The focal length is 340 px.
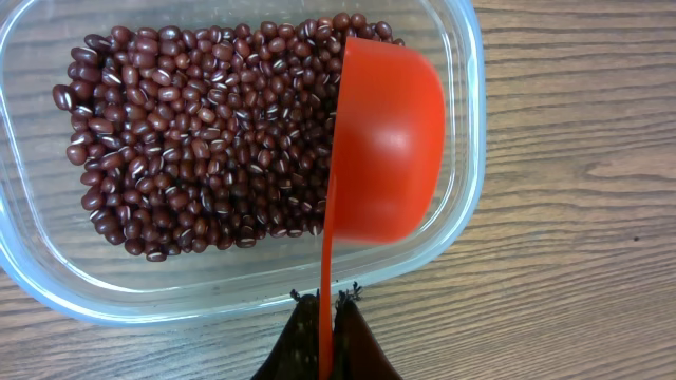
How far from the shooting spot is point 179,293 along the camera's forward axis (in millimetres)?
182

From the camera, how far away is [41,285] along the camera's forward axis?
3.85 inches

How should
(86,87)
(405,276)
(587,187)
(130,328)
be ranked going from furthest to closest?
(587,187) → (405,276) → (130,328) → (86,87)

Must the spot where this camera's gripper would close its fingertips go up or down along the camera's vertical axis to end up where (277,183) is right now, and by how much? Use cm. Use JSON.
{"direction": "up", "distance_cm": 3.7}

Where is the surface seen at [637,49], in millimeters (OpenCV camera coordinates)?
(201, -93, 227)

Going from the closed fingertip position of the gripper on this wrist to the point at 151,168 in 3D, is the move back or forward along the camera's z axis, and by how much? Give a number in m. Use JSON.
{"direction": "forward", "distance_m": 0.038}

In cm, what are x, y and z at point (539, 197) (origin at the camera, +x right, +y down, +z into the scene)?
(13.7, 0.6, 22.8)

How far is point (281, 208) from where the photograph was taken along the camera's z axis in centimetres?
15.3

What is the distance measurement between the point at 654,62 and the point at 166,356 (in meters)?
0.359

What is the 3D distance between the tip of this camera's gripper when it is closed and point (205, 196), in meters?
0.077

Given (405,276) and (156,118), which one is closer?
(156,118)

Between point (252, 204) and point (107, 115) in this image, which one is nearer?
point (107, 115)

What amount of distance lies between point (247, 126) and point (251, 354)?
5.23 inches

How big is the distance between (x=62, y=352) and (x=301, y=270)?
0.414 feet

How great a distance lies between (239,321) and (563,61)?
25.2cm

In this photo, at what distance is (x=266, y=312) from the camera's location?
19.5 cm

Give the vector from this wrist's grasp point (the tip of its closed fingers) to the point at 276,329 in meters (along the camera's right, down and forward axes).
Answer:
(-0.034, 0.047, 0.104)

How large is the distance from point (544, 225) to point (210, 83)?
226mm

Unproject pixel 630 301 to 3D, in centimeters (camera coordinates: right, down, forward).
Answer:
(23.2, 8.9, 26.8)

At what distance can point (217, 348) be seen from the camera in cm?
19.2

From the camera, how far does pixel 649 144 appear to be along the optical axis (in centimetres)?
24.4

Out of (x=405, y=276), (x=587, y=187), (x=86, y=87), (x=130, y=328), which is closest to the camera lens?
(x=86, y=87)

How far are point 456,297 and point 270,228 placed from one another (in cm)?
14.2

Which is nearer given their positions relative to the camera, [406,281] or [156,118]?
[156,118]

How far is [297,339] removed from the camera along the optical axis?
0.067m

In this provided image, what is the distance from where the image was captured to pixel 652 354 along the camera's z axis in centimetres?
28.5

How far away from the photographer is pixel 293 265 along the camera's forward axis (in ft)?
0.636
